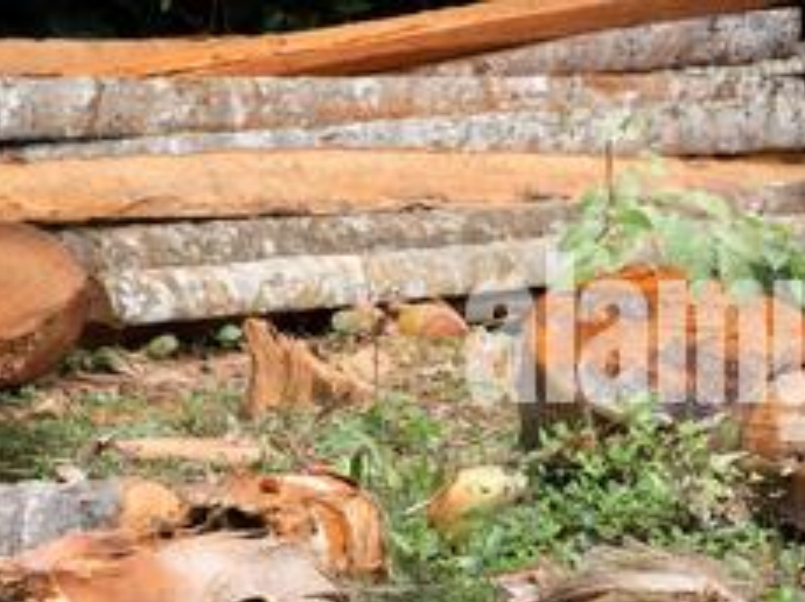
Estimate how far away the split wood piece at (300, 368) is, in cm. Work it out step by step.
Endpoints: (243, 391), (373, 391)
Actual size ≈ 38.3 cm
Size in pixels = 373 − 243 = 130 px
Focal length ≈ 2750 px
Distance = focal length × actual size / size in pixels = 2750 × 38.3 / 130 = 810.2 cm
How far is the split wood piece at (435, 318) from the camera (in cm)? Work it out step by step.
Endpoints: (394, 322), (466, 322)
Actual size ≈ 23.6 cm
Size in pixels = 466 − 394 = 72 px
Distance = focal length × actual size / size in pixels = 2750 × 23.6 / 72 = 901.4 cm
